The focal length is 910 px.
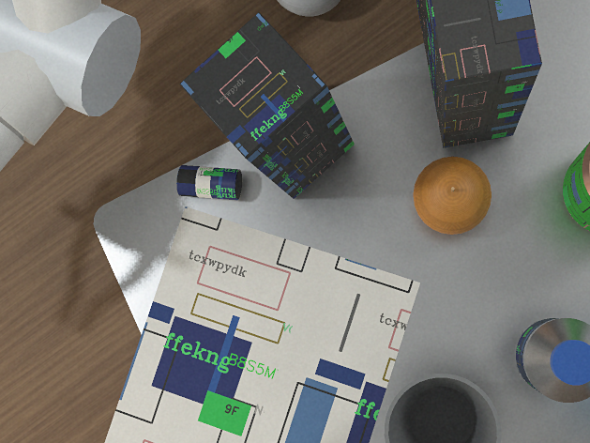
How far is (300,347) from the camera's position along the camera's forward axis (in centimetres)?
75.7

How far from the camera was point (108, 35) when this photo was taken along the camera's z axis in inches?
25.29

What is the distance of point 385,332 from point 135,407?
0.718 feet

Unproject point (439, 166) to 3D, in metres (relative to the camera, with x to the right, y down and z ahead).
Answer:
(0.112, -0.043, 0.707)

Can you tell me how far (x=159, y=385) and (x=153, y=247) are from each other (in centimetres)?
11.6

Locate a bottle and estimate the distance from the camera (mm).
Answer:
(563,358), 603 mm

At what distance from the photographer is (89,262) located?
79.5cm

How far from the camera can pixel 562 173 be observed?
2.427ft

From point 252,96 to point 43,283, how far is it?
1.042 feet

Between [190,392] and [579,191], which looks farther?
[190,392]

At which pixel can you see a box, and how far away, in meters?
[270,106], 0.580 meters

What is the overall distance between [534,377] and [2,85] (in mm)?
422

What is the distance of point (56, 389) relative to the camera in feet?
2.58

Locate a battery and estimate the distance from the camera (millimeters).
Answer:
(209,182), 758 millimeters

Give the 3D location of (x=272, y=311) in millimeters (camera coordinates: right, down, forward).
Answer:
(-19, 75, 764)

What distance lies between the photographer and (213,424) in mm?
762

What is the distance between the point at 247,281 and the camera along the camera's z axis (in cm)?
77.0

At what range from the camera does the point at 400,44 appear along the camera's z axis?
774mm
